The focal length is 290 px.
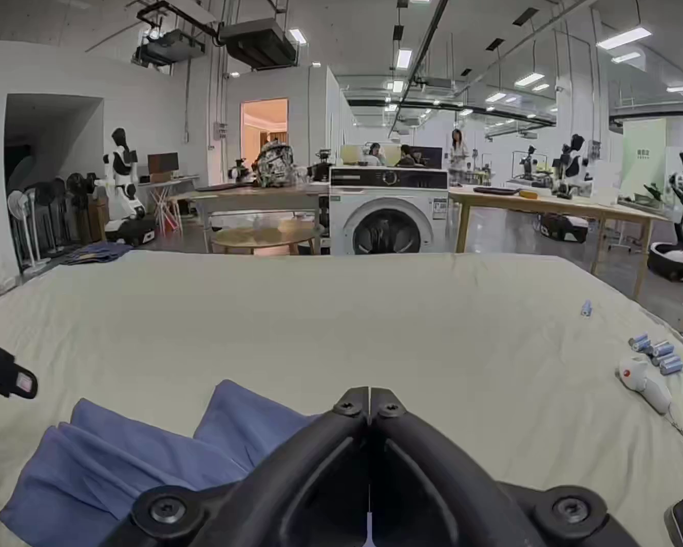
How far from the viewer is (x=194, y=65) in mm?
4720

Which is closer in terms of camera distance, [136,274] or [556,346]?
[556,346]

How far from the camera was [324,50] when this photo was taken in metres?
6.690

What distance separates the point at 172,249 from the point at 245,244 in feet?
6.951

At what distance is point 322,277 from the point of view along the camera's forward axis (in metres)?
0.798

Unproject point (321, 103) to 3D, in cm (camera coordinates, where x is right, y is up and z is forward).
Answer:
(-50.2, 366.0, 561.1)

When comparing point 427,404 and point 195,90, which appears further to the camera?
point 195,90

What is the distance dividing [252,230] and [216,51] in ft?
18.703

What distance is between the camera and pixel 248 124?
6192 mm

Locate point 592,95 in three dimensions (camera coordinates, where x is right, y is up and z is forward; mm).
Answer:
(5346, 3844, 3866)

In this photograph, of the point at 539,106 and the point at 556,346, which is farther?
the point at 539,106

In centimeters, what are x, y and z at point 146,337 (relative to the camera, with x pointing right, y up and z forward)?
(-39.5, -13.0, 50.0)

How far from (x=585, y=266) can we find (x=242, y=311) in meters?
3.501

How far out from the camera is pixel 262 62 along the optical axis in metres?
4.910

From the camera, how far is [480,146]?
257.39 inches

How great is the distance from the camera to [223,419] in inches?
13.14

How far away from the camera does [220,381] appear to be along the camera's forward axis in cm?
41.0

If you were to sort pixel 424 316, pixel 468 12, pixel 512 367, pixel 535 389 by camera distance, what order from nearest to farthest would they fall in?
pixel 535 389 → pixel 512 367 → pixel 424 316 → pixel 468 12

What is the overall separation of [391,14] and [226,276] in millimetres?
8680

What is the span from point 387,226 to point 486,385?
1.184m

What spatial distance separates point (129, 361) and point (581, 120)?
744.7 centimetres

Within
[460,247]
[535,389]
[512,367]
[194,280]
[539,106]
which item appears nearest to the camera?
[535,389]

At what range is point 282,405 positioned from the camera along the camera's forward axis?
0.360 meters
